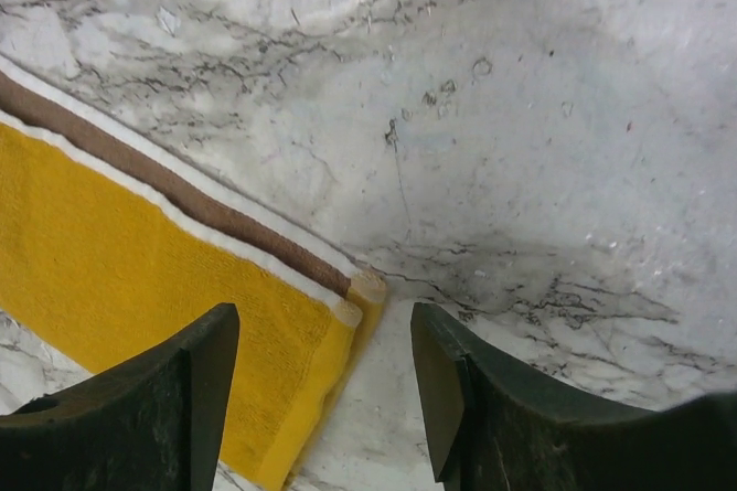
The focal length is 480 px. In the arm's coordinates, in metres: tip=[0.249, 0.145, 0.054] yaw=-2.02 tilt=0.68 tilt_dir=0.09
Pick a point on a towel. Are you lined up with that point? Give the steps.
Towel: pixel (102, 238)
Where the gripper would land if lowered straight down: (369, 270)
Gap right in the image ≈ -0.137 m
Gap up in the image ≈ 0.001 m
Image right, in the arm's axes = (cos(yaw), sin(yaw)) = (cos(-2.02), sin(-2.02)) = (-0.434, -0.901)
Image up, in the arm's axes = (-sin(yaw), cos(yaw)) = (0.901, -0.434)
Move = gap right × image right + gap up × image up = -0.137 × (-0.434, -0.901) + 0.001 × (0.901, -0.434) = (0.060, 0.123) m
New position = tip + move = (0.249, 0.145) + (0.060, 0.123) = (0.309, 0.268) m
Distance to move = √(0.060² + 0.123²) = 0.137 m
Lined up (within 0.02 m)? 0.137 ≥ 0.02, so no
